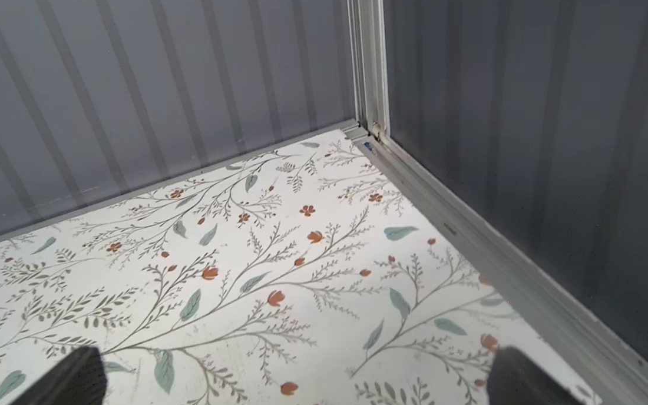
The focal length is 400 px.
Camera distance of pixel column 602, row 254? Roughly 32.8 cm
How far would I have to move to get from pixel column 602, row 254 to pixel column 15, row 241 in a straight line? Roughly 59.1 cm
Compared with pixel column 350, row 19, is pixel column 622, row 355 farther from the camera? No
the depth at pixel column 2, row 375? Roughly 32.7 cm
